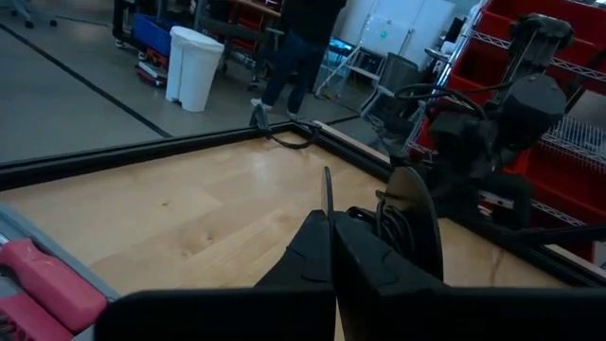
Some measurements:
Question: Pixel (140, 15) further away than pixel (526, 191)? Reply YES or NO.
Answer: YES

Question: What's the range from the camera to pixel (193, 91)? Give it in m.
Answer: 2.61

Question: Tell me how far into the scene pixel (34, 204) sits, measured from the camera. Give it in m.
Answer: 0.29

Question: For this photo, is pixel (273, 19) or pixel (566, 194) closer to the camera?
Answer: pixel (566, 194)

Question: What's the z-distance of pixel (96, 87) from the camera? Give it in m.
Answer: 2.44

